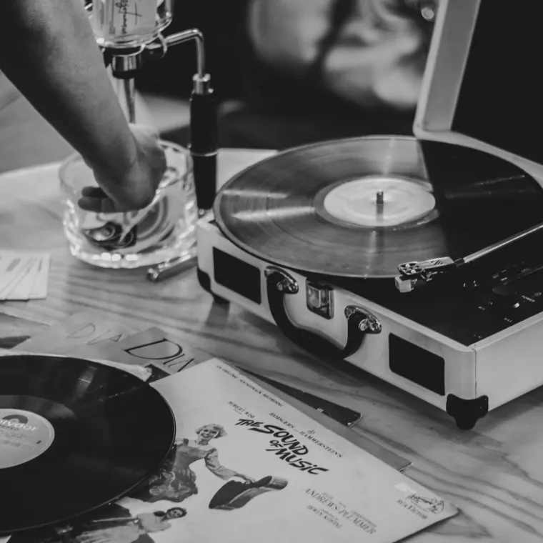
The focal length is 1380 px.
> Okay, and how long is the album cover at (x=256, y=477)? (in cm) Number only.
35.0
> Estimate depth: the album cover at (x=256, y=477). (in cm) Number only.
111.6
